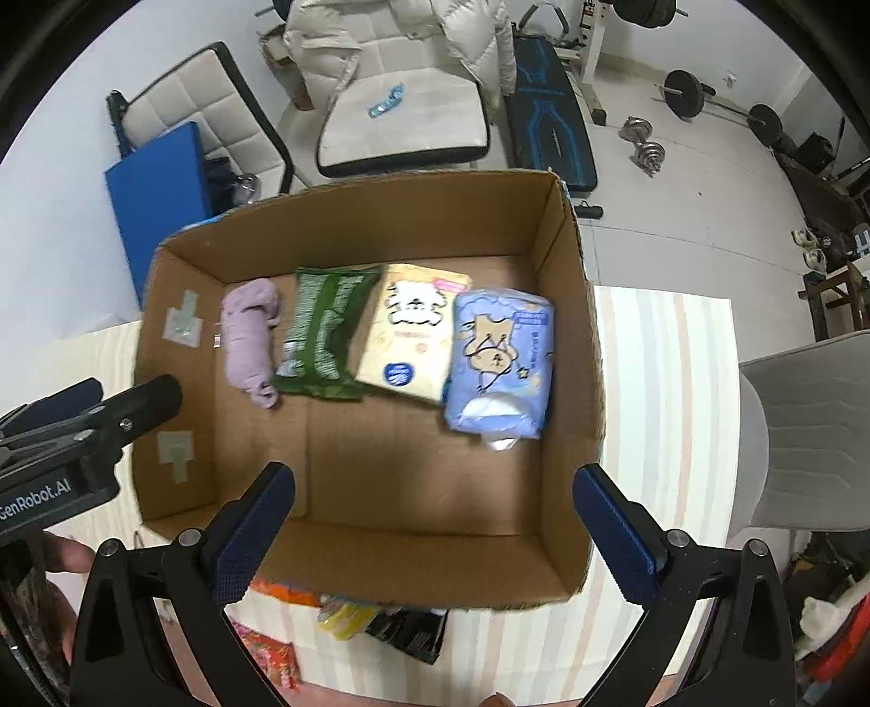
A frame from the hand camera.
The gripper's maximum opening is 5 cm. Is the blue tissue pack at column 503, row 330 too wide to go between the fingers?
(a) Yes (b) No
(a) Yes
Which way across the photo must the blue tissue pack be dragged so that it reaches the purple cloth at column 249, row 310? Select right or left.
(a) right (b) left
(b) left
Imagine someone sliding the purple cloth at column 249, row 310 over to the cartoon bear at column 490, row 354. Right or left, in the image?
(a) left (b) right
(b) right
